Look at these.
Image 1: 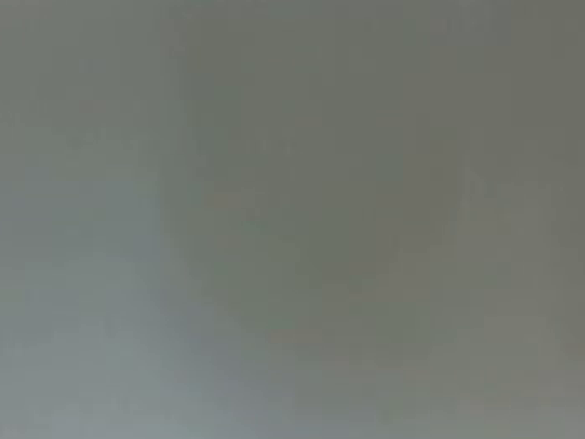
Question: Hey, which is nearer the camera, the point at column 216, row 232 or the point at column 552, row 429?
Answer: point at column 216, row 232

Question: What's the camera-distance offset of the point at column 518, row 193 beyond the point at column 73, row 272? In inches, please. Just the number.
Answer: 1.4

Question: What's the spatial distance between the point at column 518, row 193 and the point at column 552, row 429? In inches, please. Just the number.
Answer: 2.1

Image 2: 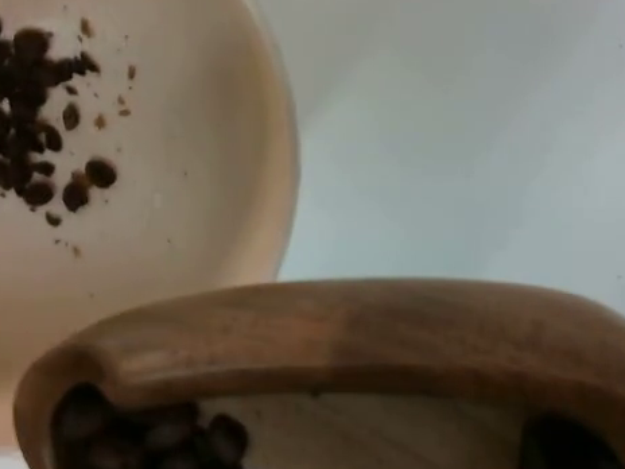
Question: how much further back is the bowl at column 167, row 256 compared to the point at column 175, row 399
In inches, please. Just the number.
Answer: 7.5

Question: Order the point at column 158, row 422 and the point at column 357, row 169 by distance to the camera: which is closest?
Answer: point at column 158, row 422

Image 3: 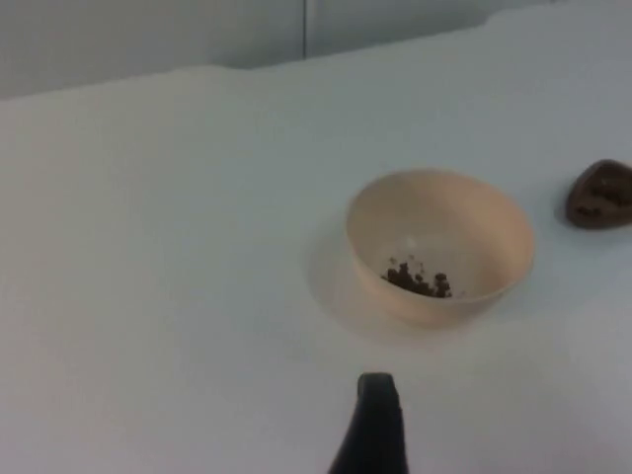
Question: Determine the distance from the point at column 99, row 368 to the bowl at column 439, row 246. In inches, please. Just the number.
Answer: 11.6

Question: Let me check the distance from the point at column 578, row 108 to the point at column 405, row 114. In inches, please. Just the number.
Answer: 8.0

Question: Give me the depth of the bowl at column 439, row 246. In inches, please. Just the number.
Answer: 21.1

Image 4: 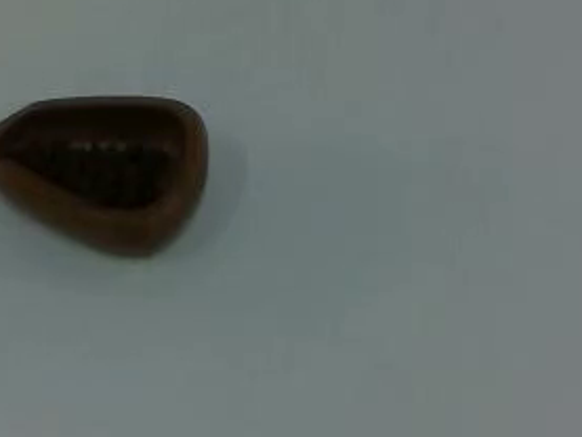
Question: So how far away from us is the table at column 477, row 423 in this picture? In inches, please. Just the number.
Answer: 18.2

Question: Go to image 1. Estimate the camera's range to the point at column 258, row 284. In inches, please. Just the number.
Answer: 7.8

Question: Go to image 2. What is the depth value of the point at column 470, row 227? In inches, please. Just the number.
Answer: 12.0

